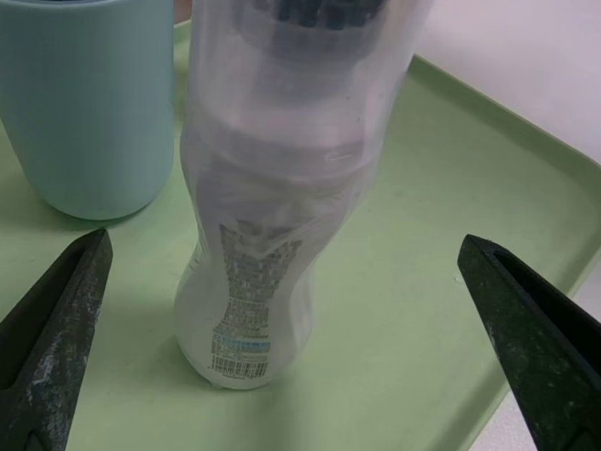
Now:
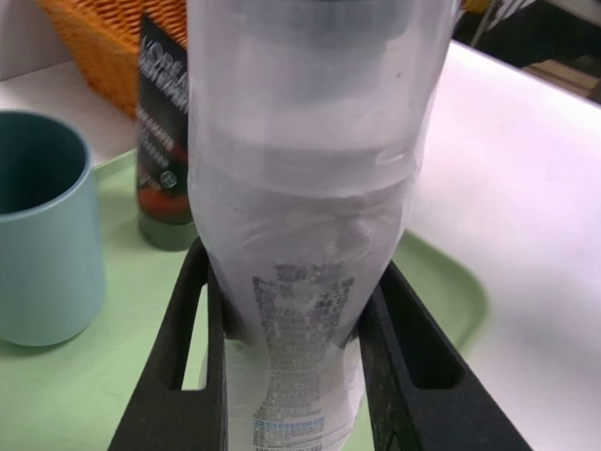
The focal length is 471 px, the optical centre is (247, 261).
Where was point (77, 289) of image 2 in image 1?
[145, 144]
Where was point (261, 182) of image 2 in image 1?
moved
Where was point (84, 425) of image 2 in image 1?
[151, 308]
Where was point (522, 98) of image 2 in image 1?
out of view
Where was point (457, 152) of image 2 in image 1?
[569, 42]
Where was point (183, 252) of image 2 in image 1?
hidden
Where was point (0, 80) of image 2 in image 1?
out of view
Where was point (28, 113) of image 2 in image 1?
out of view
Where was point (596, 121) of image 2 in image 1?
out of view
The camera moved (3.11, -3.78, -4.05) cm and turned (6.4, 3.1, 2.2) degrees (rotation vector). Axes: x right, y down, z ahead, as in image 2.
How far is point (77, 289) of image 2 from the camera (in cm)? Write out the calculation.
Same point in image 1: (145, 144)
Lens distortion: small
With the camera's turn undone = (145, 144) rotated by (-6.4, -3.1, -2.2) degrees = (117, 202)
Disparity in y = 202 - 289 = -87 px
Pixels from centre = 202 - 261 = -59 px
Depth = (focal length × move down - pixels from centre × move ahead) / disparity = (471 × (-3.78) - (-59) × (-4.05)) / (-87) = (-1780.38 - 238.95) / (-87) = -2019.33 / (-87) = 23.2 cm
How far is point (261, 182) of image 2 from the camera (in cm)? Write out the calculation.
Same point in image 1: it moved, so can't triangulate
Depth by eye ≈ 10.8 cm
